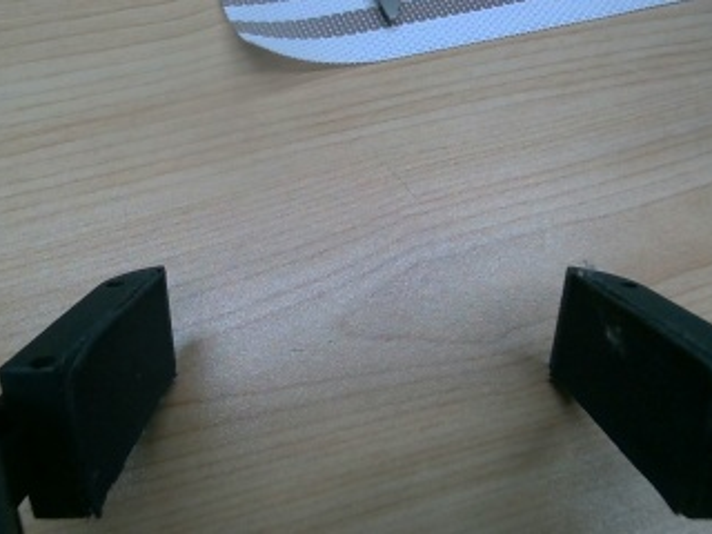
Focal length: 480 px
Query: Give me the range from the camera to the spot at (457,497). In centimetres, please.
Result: ~9.3 centimetres
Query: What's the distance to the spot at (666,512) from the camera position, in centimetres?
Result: ~9.6 centimetres
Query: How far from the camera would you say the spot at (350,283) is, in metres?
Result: ~0.113 metres
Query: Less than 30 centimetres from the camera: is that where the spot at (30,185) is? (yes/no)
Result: yes
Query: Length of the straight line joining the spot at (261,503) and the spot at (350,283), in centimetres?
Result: ~5.0 centimetres
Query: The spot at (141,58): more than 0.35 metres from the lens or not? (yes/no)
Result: no
